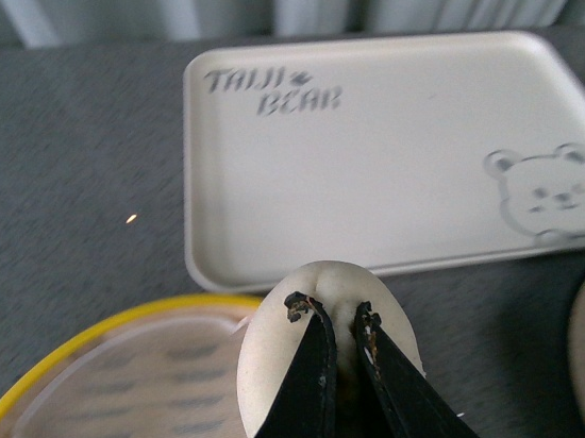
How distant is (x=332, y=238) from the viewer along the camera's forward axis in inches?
13.01

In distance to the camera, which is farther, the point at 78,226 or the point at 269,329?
the point at 78,226

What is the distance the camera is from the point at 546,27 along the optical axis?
531 mm

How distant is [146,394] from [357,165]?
0.818ft

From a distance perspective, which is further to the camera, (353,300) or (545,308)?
(545,308)

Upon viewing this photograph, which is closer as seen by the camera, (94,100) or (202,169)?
(202,169)

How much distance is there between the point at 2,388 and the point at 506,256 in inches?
14.11

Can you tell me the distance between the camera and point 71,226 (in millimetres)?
330

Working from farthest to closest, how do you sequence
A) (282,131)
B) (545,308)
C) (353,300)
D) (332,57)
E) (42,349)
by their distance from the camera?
(332,57), (282,131), (545,308), (42,349), (353,300)

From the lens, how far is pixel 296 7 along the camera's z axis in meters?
0.475

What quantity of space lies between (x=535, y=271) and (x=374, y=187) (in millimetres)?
141

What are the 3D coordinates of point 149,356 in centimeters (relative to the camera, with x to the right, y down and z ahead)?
(-8.1, 7.8, 23.8)

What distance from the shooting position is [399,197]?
1.175ft

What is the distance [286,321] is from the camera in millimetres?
99

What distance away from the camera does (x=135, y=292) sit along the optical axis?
29.7 centimetres

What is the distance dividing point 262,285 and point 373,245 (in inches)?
3.68

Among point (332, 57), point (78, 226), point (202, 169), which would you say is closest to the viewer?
point (78, 226)

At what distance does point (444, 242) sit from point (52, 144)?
34.9cm

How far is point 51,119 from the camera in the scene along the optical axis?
15.79 inches

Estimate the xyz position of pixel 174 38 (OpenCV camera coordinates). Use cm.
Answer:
(-13.3, -20.4, 48.7)

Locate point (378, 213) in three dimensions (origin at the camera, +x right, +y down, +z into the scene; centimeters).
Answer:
(7.0, -0.5, 34.7)

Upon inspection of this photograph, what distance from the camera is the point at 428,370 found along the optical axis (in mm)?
277

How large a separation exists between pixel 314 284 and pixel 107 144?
1.117ft
